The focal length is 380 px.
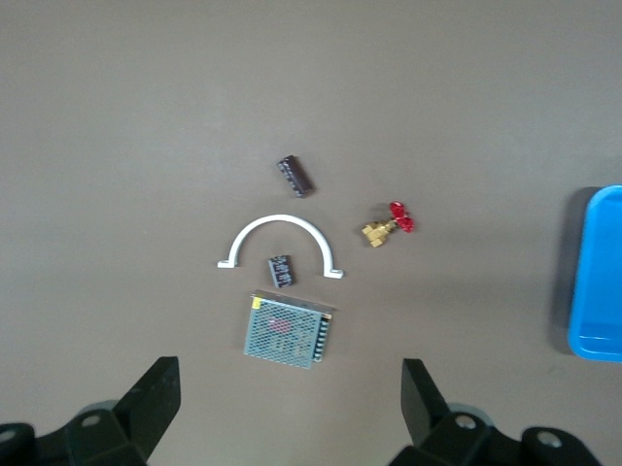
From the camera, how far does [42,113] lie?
24.42 inches

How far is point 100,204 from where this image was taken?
634 mm

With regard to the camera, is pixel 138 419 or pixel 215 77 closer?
pixel 138 419

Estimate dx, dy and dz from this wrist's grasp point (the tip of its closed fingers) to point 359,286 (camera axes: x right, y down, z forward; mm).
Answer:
(83, 19, 449)

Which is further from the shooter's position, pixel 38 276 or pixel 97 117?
pixel 38 276

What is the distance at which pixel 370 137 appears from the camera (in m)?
0.579

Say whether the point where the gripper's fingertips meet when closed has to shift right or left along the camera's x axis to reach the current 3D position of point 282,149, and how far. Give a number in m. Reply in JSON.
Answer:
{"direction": "left", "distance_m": 0.040}

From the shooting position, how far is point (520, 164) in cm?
56.5

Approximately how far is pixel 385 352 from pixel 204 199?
391mm

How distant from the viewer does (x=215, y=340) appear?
2.129ft

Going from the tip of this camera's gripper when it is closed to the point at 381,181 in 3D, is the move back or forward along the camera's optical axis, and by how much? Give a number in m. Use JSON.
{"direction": "forward", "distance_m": 0.422}

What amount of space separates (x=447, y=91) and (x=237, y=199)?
363 millimetres

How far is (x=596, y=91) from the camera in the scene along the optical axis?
542mm

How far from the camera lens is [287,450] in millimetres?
664

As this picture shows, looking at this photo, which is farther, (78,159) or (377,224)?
(78,159)

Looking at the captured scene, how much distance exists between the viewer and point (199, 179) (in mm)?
613

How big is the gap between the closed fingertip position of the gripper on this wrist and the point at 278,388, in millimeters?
528

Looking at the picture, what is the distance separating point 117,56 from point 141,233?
0.938 ft

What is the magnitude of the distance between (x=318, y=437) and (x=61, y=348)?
48.9 cm

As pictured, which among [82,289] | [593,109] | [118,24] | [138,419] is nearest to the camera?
[138,419]

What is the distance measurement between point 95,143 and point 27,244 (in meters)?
0.222

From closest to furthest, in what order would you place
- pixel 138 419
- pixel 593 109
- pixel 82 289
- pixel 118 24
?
pixel 138 419, pixel 593 109, pixel 118 24, pixel 82 289

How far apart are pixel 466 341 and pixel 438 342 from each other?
0.142 feet

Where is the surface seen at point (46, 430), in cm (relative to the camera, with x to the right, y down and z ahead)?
(-50.3, 36.4, 70.3)

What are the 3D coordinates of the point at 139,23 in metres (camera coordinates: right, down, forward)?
(-0.275, -0.336, 0.587)

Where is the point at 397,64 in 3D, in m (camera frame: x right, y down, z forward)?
(0.126, -0.259, 0.561)

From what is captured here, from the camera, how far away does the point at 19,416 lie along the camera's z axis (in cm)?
70.3
